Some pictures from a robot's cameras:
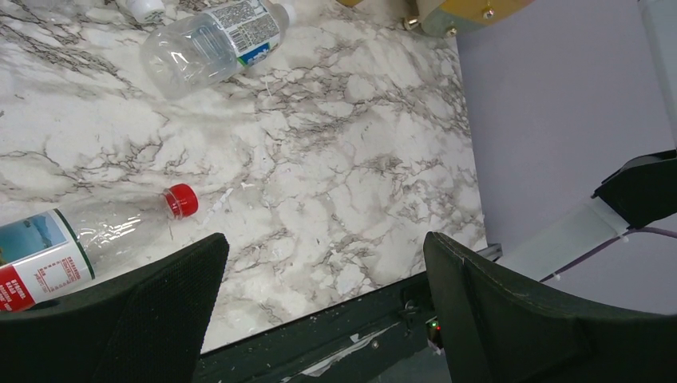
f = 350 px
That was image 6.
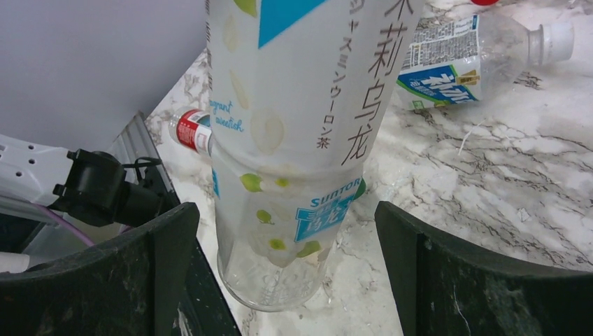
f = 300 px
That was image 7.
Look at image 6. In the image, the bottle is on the left.
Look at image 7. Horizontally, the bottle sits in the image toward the right.
